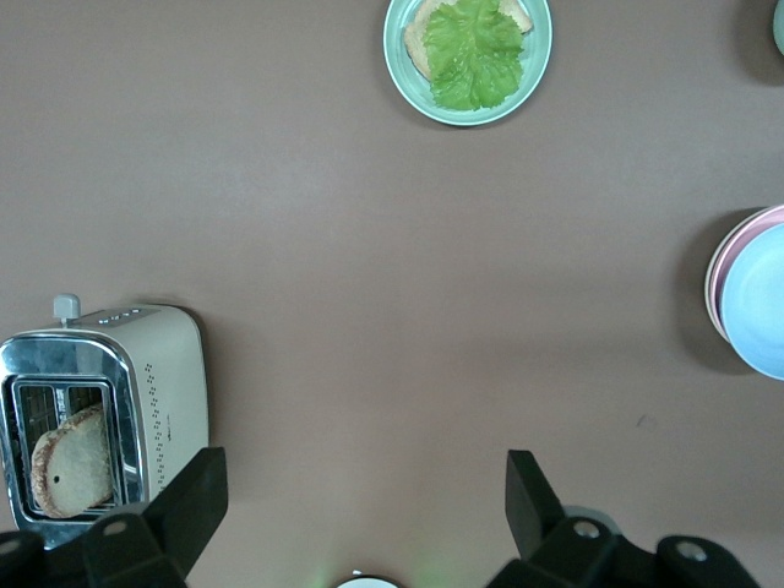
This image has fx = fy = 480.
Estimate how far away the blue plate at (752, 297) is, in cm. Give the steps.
True size ≈ 14.8 cm
Edge pixels: (752, 240), (752, 366)
Size in the image = 366 - 240 = 126 px
Depth = focal length · true size / size in the image = 480 · 14.8 / 126 = 56.4 cm
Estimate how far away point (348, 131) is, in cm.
60.2
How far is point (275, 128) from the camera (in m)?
0.604
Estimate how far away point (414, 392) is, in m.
0.654
